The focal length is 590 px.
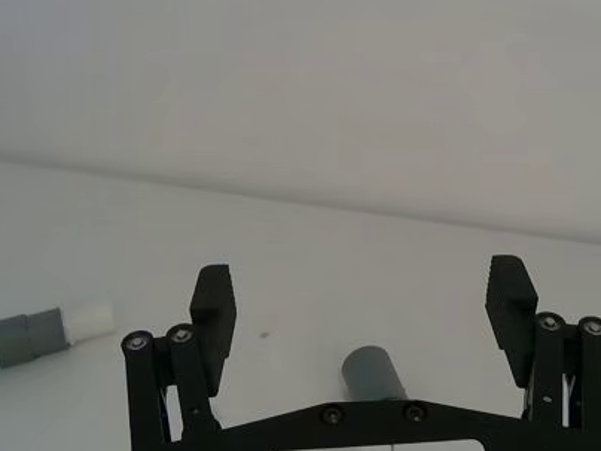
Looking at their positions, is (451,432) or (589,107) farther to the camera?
(589,107)

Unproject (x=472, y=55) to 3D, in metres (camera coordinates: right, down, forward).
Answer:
(0.118, -0.117, 0.393)

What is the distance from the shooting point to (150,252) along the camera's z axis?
1.420 feet

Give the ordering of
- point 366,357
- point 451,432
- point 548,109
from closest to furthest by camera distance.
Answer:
point 451,432, point 366,357, point 548,109

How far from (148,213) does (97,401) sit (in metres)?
0.181

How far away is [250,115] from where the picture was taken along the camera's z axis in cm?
46.6

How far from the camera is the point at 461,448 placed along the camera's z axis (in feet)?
0.358

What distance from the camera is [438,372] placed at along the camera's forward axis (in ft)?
1.123

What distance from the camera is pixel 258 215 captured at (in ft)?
1.562

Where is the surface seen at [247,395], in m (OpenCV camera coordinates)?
(-0.029, 0.094, 0.329)

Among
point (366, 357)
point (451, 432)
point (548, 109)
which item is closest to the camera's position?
point (451, 432)

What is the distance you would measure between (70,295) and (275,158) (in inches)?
7.40

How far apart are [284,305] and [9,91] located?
1.022 feet

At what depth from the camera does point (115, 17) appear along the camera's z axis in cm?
44.5

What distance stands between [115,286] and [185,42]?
0.614ft

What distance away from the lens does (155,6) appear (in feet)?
1.420

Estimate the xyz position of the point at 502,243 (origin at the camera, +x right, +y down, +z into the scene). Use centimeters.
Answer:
(15.9, 1.4, 45.0)

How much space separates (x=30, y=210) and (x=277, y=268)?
0.685ft

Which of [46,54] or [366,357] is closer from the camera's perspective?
[366,357]

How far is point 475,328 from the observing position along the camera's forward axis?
0.375 m

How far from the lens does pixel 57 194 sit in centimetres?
49.7

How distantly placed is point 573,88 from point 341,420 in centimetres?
35.0
